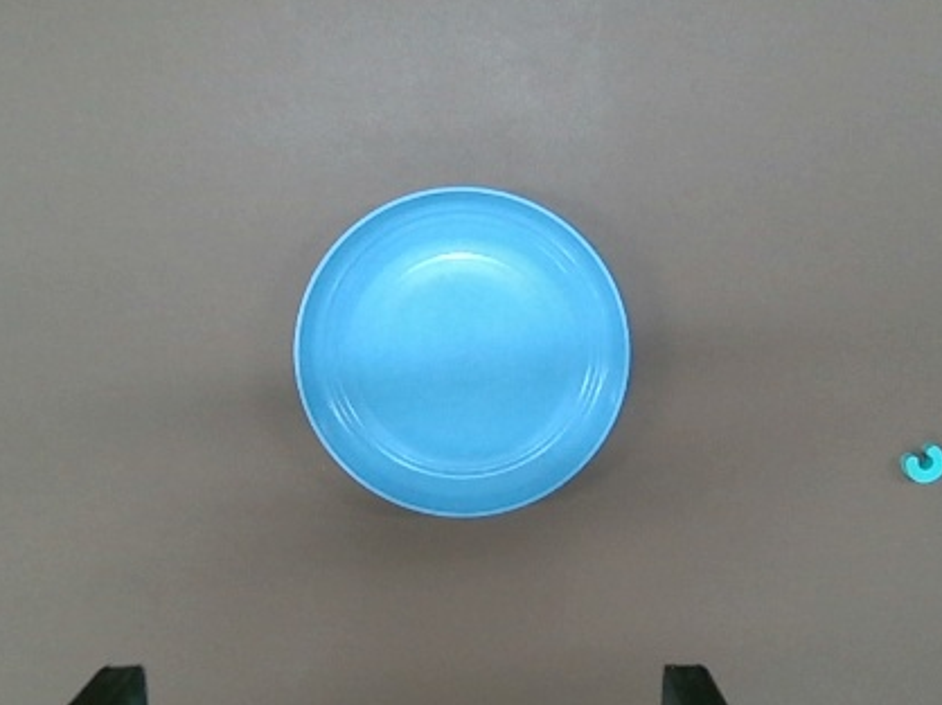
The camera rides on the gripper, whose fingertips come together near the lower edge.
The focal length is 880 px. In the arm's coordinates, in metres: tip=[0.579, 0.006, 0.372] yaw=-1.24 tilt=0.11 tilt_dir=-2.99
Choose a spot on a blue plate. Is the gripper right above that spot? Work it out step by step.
Blue plate: at (463, 334)
Spot straight below the gripper: (457, 335)
Error right in the picture ≈ 0.003 m
Error up in the picture ≈ 0.001 m
Picture right, in the arm's axes = (cos(yaw), sin(yaw)) = (cos(-1.24), sin(-1.24)) = (0.325, -0.946)
Picture up, in the arm's axes = (-sin(yaw), cos(yaw)) = (0.946, 0.325)
Move = error right * picture right + error up * picture up = 0.003 * (0.325, -0.946) + 0.001 * (0.946, 0.325) = (0.002, -0.003) m
New position = tip + move = (0.579, 0.006) + (0.002, -0.003) = (0.581, 0.003) m
Length of the move = sqrt(0.002^2 + (-0.003)^2) = 0.004 m
Lined up (within 0.02 m)? 0.004 < 0.02, so yes
